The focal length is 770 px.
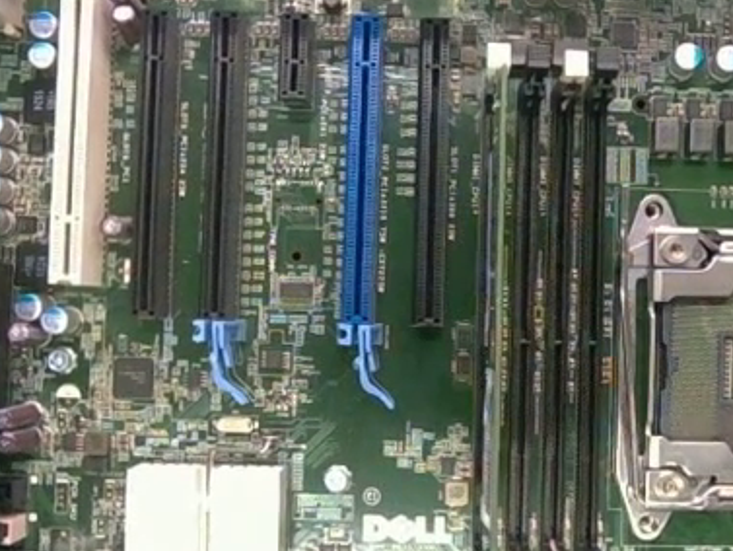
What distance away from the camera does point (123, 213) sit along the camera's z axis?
240 mm

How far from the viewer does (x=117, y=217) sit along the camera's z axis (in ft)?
0.759

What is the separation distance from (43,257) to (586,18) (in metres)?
0.178

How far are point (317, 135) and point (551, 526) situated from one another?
0.136 meters

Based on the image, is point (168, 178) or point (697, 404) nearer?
point (697, 404)

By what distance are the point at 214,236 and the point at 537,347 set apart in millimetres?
101

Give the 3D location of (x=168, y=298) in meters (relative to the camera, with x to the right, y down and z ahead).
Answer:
(-0.058, 0.007, 0.235)

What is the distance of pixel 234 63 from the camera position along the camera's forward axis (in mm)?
237

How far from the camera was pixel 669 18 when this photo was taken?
22.8cm

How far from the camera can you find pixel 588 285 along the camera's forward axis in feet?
0.732

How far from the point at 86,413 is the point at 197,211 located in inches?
2.70

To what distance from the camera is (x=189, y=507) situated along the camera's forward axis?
223 millimetres

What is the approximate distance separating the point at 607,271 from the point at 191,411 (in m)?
0.131

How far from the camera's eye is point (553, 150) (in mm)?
226

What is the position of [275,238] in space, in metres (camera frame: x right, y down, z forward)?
(-0.027, -0.011, 0.235)

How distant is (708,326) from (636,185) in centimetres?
4.7

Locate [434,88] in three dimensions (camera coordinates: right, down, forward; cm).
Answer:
(2.1, -5.6, 23.0)

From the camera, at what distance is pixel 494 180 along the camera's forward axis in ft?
0.750

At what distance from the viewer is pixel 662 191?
22.4 centimetres
